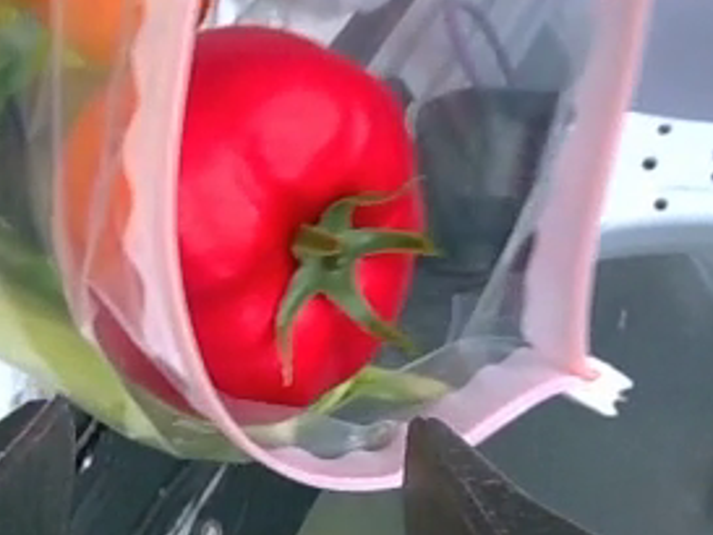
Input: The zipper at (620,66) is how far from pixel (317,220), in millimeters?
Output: 62
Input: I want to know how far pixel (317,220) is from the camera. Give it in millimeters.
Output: 196
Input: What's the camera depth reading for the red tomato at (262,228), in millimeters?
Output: 186
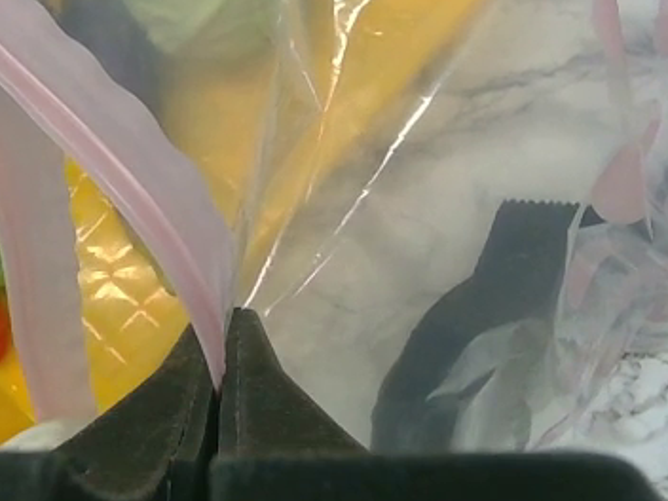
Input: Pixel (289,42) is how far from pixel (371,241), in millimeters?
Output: 109
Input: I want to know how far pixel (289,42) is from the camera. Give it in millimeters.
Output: 376
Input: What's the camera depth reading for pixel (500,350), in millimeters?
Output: 356
